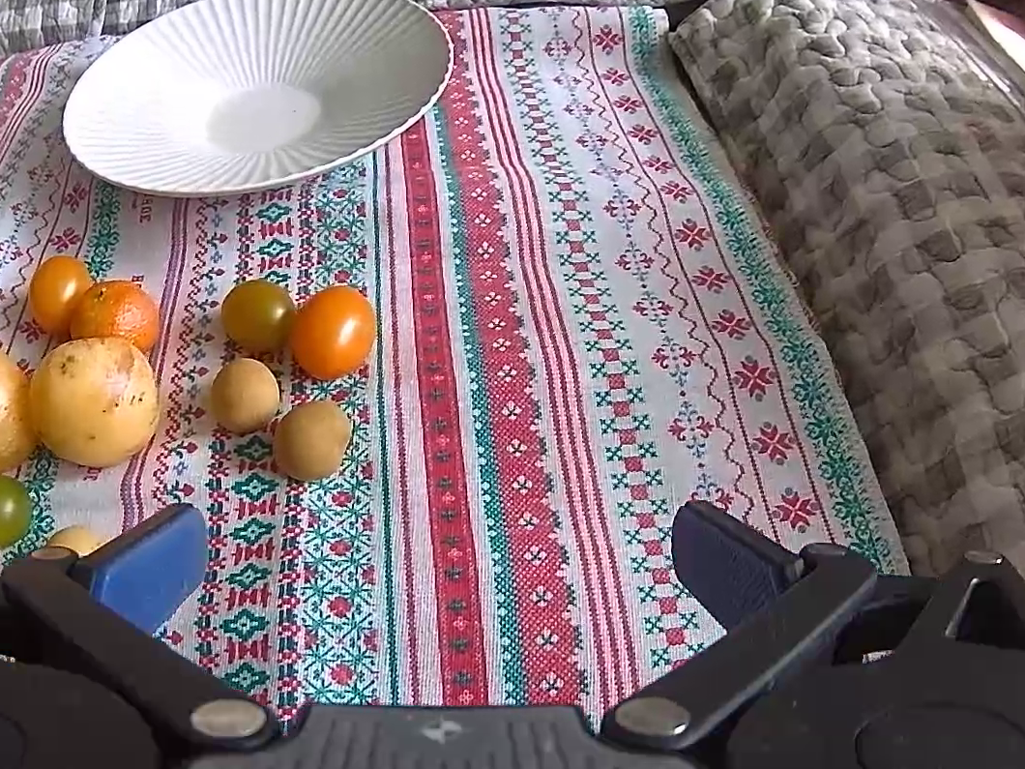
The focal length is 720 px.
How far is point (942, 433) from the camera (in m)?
0.229
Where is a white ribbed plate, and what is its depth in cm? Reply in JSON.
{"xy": [238, 92], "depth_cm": 40.4}
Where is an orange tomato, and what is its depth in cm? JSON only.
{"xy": [335, 323], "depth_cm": 26.9}
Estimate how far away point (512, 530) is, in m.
0.240
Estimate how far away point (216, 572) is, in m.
0.233
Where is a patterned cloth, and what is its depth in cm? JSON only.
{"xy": [598, 349], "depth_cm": 28.2}
